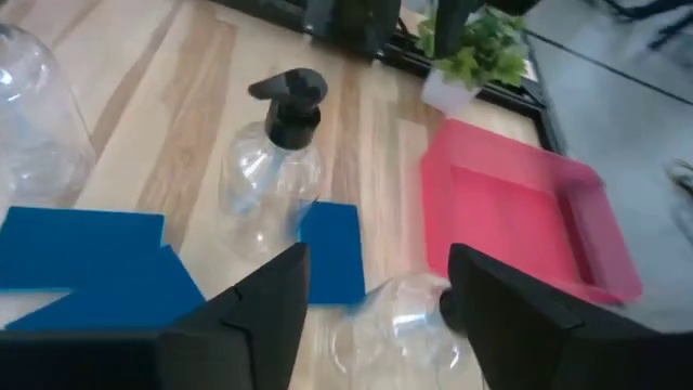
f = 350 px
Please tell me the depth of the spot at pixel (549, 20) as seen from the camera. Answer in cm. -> Somewhere near 316.2 centimeters.
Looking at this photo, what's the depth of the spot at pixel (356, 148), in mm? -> Around 446 millimeters.
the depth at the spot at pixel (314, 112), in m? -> Estimated at 0.208 meters.
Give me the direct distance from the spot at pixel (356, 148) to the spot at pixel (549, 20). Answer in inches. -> About 142.6 inches, straight-line.
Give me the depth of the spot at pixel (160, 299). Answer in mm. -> Somewhere near 266 millimeters.
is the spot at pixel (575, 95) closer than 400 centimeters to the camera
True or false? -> True
